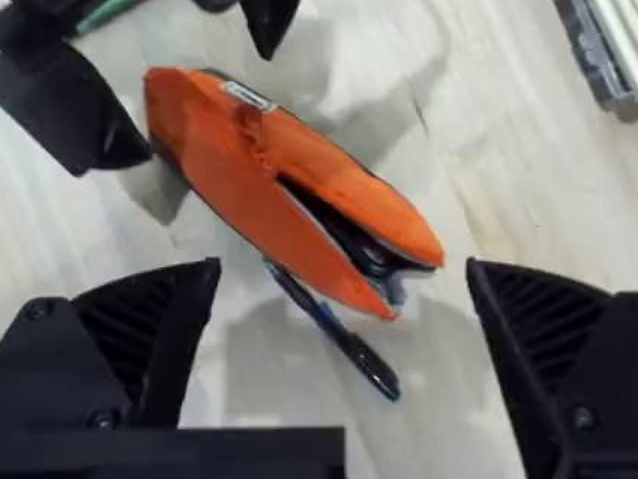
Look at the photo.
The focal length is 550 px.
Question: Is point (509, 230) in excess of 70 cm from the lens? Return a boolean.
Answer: False

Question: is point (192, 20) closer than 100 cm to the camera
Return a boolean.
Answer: True

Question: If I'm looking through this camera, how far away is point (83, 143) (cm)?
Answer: 29.5 cm

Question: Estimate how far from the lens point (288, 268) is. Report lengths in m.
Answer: 0.364 m

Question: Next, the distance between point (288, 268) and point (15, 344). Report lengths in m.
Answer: 0.218 m

